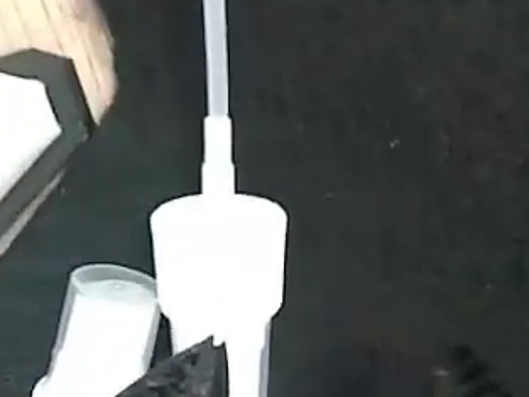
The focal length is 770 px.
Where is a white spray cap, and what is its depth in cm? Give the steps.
Position in the image: (218, 245)
Endpoints: (166, 315), (274, 315)
Span in the image = 274 - 166 = 108 px
True span ~ 2.0 cm
Depth = focal length * true span / span in the image = 770 * 2.0 / 108 = 14.3 cm
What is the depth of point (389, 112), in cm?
13.5
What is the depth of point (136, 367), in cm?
15.1
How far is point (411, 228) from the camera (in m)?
0.14
